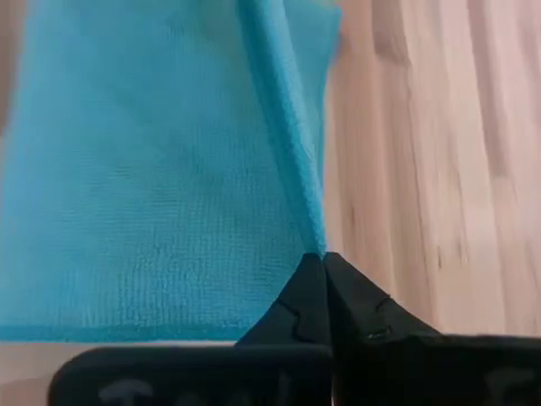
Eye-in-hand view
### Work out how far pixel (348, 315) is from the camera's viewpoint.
2.8 in

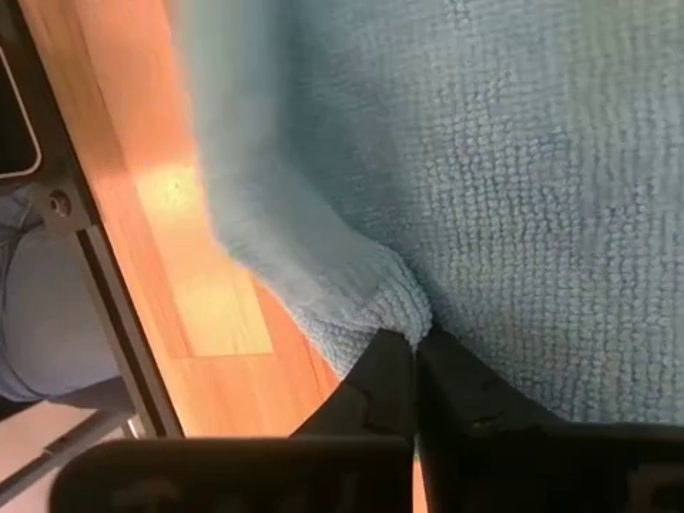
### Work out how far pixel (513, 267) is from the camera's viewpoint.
3.7 in

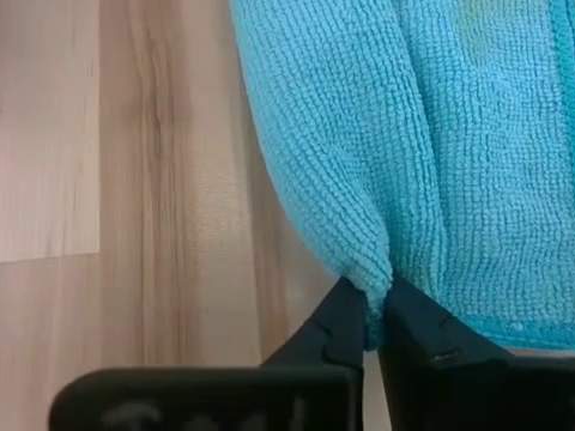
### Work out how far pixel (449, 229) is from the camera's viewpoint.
4.5 in

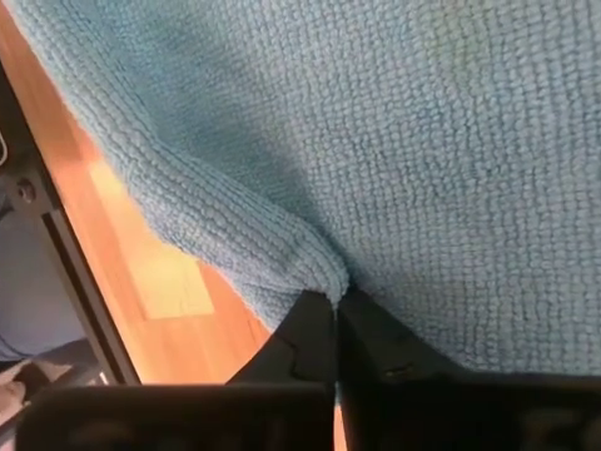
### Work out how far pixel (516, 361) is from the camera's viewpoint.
3.7 in

